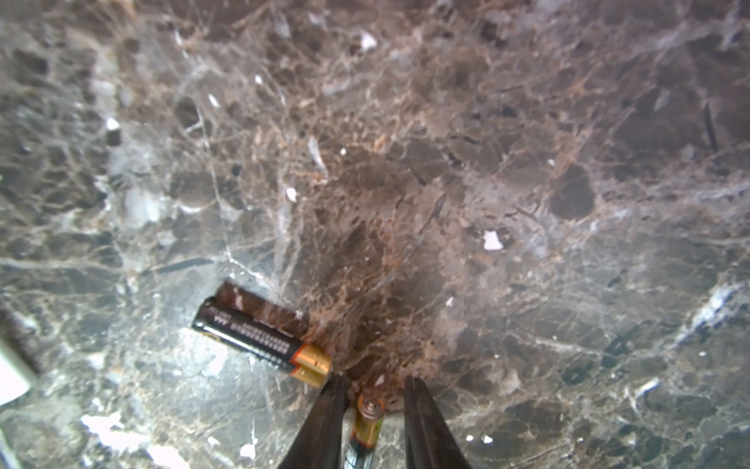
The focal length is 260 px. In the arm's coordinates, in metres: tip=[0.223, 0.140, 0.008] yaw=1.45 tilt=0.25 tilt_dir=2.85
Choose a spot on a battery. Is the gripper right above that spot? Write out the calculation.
Battery: at (222, 323)
Spot straight below the gripper: (368, 387)
Gap right in the picture ≈ -0.043 m
Gap up in the picture ≈ 0.031 m
Picture right, in the arm's axes = (cos(yaw), sin(yaw)) = (cos(1.45), sin(1.45)) = (0.121, 0.993)
Picture up, in the arm's axes = (-sin(yaw), cos(yaw)) = (-0.993, 0.121)
Move = gap right × picture right + gap up × picture up = -0.043 × (0.121, 0.993) + 0.031 × (-0.993, 0.121) = (-0.036, -0.039) m
Goal = tip + move = (0.223, 0.140) + (-0.036, -0.039) = (0.187, 0.101) m
Length of the move = √((-0.036)² + (-0.039)²) = 0.053 m
Lined up (within 0.02 m)? 0.053 ≥ 0.02, so no
